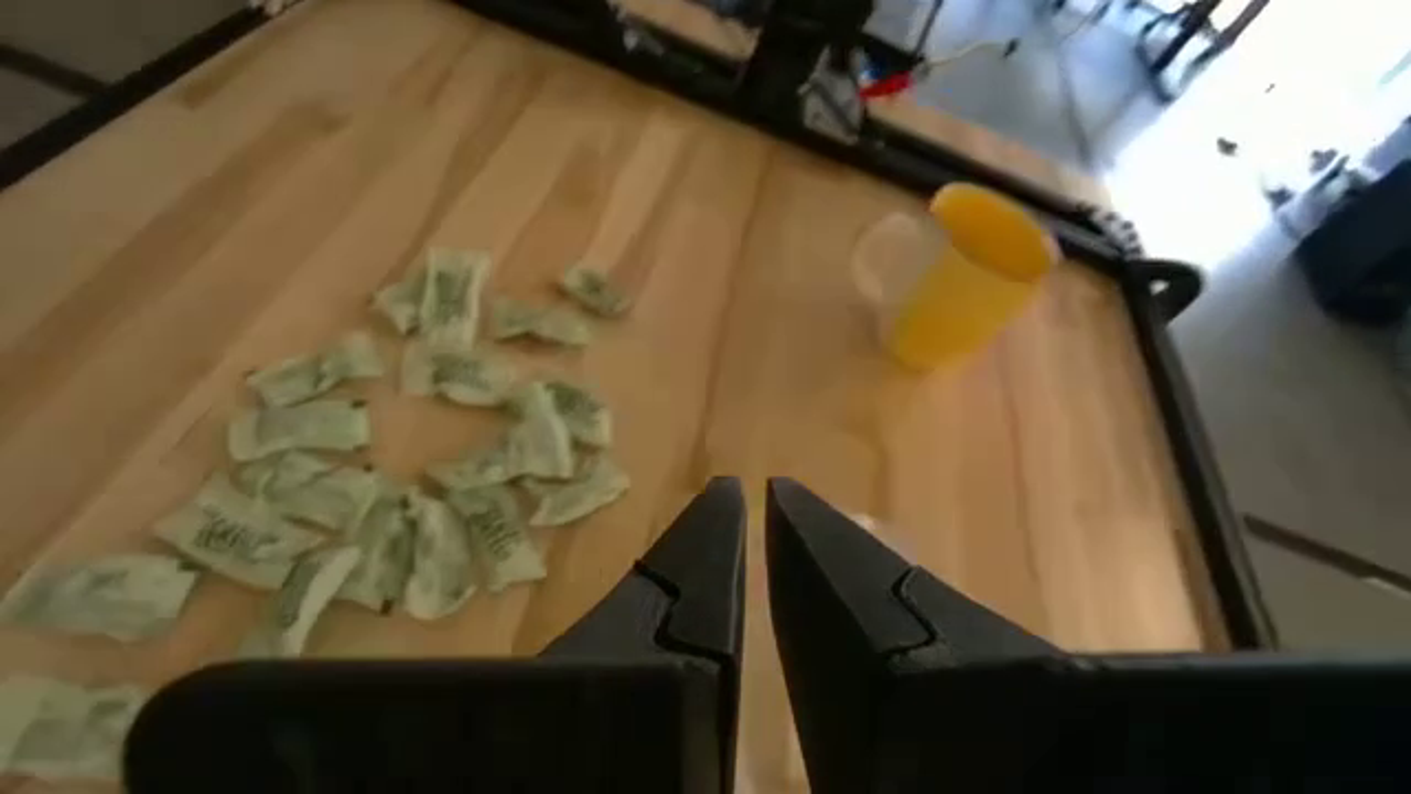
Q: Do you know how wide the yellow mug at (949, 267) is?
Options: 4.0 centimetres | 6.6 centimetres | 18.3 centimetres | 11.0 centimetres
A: 11.0 centimetres
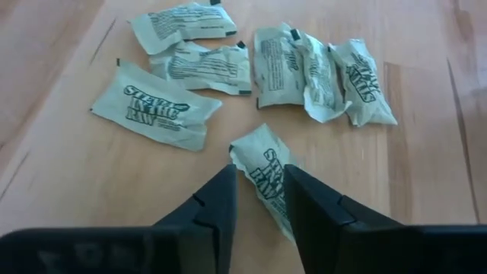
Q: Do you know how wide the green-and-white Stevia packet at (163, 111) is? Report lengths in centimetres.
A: 2.9 centimetres.
